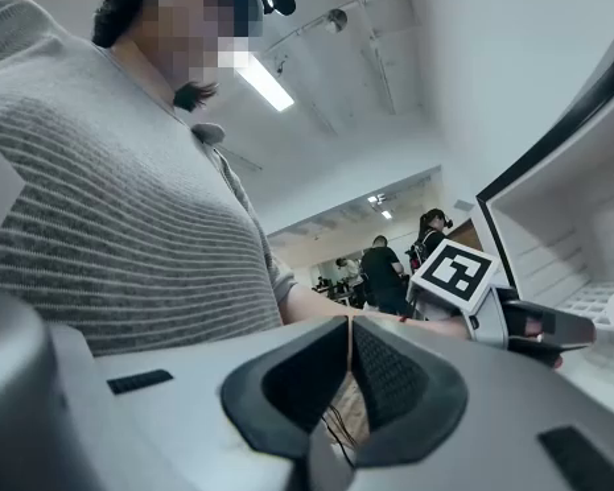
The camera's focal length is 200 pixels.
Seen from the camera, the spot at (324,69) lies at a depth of 1.77m.
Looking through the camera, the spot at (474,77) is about 0.85m away.
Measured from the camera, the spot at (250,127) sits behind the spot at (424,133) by 0.39m.
